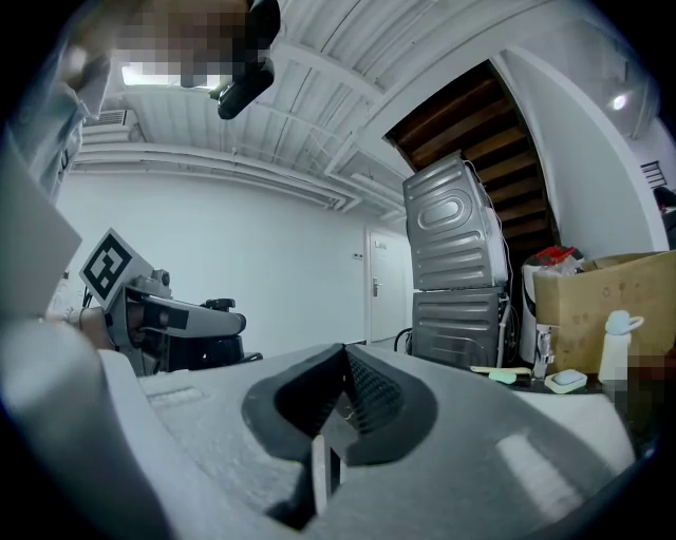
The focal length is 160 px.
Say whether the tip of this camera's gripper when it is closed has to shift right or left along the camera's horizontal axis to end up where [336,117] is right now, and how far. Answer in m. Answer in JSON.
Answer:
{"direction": "left", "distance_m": 0.050}

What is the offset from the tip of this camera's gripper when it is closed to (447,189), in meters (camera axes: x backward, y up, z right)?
(-0.712, 0.514, 0.650)

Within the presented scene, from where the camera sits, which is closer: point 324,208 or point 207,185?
point 207,185

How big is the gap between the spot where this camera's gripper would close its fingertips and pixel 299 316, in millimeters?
2045

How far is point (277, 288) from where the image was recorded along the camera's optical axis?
74.10 inches

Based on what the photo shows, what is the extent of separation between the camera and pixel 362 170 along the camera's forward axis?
2.01 metres

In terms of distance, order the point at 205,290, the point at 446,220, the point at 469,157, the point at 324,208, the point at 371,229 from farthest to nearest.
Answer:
the point at 371,229
the point at 324,208
the point at 205,290
the point at 469,157
the point at 446,220

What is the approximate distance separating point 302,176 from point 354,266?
150.6cm

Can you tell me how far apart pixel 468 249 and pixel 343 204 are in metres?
2.00

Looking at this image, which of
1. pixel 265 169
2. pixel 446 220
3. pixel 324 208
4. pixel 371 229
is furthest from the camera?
pixel 371 229

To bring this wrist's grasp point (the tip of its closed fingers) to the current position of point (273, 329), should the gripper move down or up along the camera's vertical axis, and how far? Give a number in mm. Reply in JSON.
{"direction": "down", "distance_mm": 739}

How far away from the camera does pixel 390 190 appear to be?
2.13 m

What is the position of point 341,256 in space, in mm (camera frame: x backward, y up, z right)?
(-2442, 123, -3)

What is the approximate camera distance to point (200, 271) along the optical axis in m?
1.43

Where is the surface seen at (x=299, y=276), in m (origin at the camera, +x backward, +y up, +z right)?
(-2.054, -0.159, -0.558)

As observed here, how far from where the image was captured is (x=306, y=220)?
2212 millimetres

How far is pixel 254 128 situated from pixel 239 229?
1.19 metres

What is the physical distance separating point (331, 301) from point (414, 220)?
161.8cm

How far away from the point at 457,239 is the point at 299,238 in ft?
6.02

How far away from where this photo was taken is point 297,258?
6.782ft

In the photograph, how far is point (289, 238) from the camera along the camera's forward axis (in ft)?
6.72

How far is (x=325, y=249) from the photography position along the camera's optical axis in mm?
2318

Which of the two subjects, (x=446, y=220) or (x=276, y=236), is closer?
(x=446, y=220)

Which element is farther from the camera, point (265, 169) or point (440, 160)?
point (265, 169)

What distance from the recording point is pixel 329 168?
1680 millimetres

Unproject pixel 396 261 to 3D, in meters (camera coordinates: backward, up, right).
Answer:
(-3.078, 0.074, 1.087)

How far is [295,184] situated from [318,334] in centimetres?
204.4
